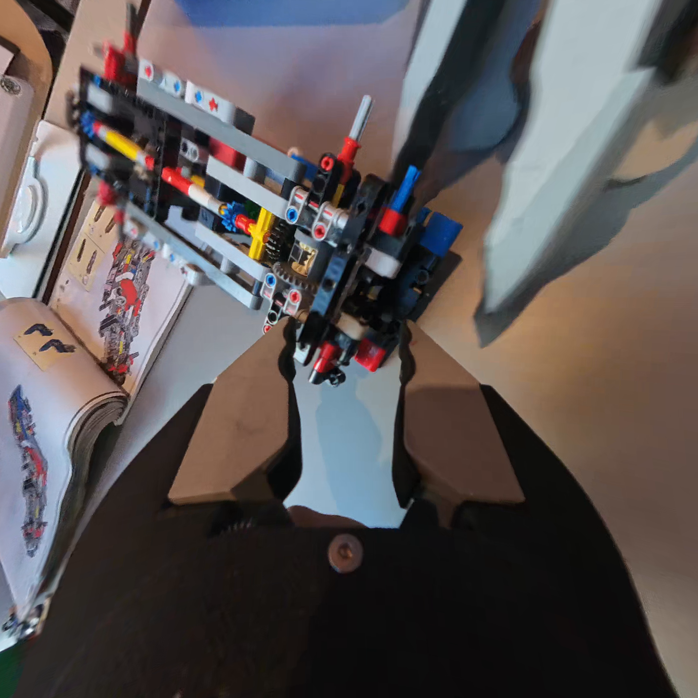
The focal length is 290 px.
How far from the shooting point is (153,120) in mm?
156

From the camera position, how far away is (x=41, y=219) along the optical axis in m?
0.366

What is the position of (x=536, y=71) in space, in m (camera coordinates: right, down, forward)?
(0.051, -0.075, 0.080)

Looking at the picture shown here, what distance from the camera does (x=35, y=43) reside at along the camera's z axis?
10.57 inches

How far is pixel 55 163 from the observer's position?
0.363 m

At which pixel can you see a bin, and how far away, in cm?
(294, 11), 22.7 cm

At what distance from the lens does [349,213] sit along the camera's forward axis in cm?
11.6

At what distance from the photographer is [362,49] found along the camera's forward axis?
0.652 feet

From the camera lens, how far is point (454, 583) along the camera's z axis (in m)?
0.046

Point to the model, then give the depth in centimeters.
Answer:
[113, 302], 28.1 centimeters

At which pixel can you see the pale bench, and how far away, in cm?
(566, 415), 13.7 cm

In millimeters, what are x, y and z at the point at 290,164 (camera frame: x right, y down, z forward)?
(-24, -77, 123)

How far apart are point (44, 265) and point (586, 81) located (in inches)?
20.43

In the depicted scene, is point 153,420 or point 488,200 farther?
point 153,420

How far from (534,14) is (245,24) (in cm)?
25.2

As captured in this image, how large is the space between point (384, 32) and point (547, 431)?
0.263m

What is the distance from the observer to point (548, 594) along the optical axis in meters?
0.045

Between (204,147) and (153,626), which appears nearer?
(153,626)

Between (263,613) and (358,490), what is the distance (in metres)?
0.140

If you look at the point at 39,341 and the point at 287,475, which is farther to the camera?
the point at 39,341
